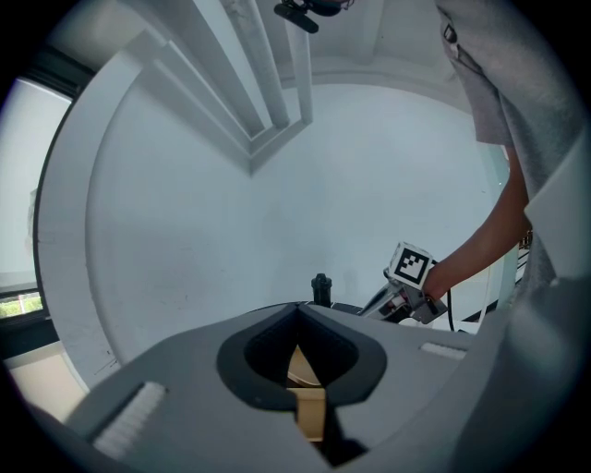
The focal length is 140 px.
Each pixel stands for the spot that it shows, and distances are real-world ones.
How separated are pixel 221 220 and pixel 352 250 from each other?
2.711 ft

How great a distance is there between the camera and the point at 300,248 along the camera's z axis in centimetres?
96.1

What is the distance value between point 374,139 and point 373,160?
0.621ft

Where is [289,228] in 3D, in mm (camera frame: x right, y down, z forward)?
(-40, -57, 965)

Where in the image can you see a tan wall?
(307, 371)

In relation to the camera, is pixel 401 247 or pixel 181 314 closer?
pixel 401 247

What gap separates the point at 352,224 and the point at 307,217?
305mm

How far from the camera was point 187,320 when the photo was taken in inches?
15.31

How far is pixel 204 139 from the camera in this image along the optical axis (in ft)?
1.654

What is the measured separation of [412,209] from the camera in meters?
0.832

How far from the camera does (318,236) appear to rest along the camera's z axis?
0.942 metres

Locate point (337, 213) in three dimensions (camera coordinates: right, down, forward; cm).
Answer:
(28.6, -15.6, 91.6)

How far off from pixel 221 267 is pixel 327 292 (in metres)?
0.507

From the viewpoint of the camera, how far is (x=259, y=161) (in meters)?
0.973

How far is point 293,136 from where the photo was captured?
92.9cm

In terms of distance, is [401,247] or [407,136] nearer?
[401,247]

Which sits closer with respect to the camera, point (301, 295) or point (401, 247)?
point (401, 247)

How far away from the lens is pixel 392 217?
859 millimetres
